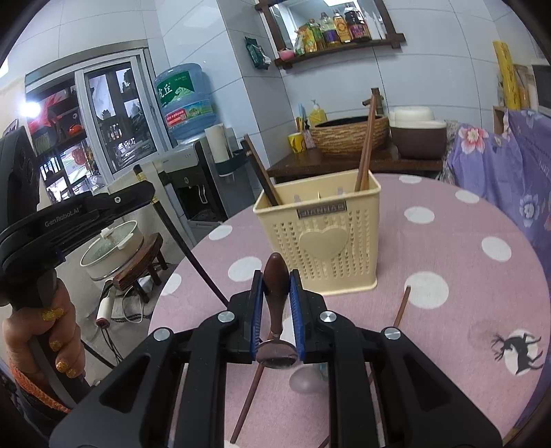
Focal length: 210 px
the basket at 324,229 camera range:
0.232 meters
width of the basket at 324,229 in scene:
0.129 meters
